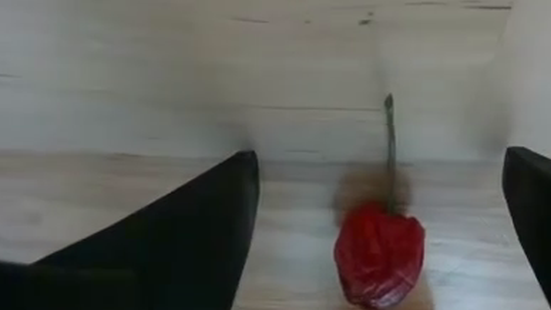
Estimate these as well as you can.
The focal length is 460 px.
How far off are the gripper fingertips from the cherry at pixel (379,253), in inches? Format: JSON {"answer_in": 0.7}
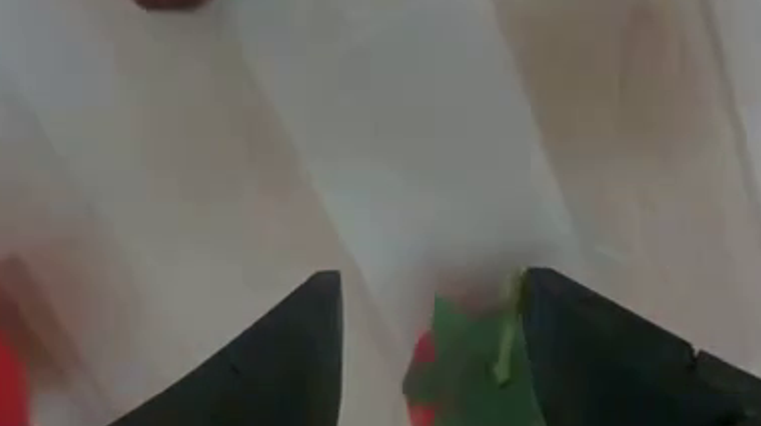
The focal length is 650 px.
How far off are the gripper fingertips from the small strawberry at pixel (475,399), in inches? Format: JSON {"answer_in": 1.0}
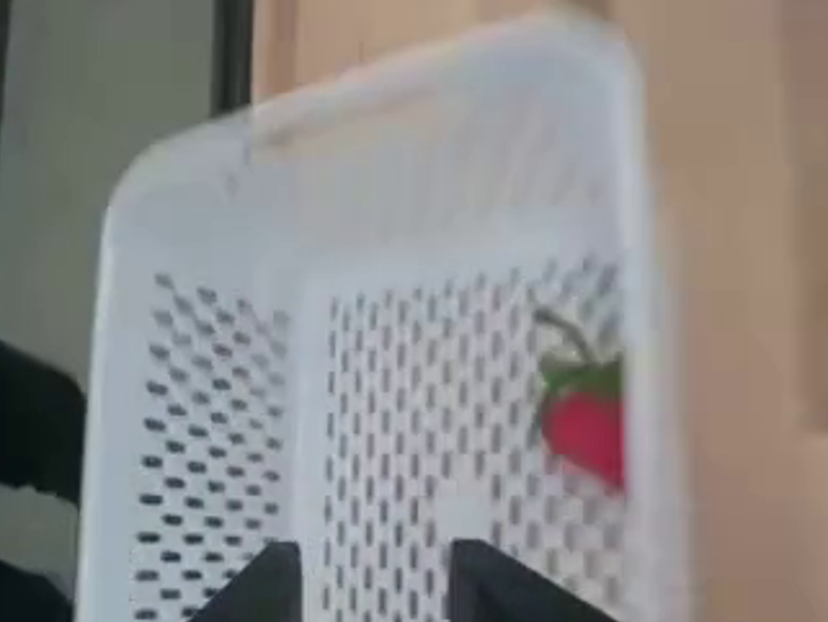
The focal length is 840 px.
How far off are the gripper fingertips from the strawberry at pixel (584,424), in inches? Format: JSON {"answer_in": 5.6}
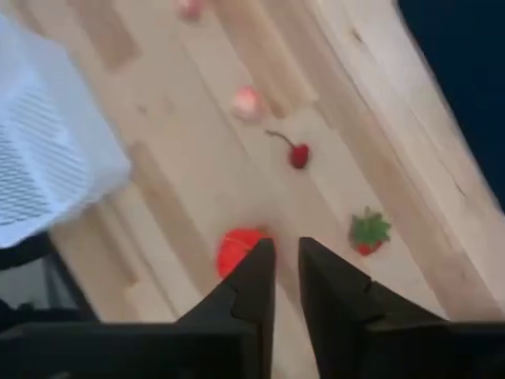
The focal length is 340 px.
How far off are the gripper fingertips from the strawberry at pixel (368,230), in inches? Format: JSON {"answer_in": 9.6}
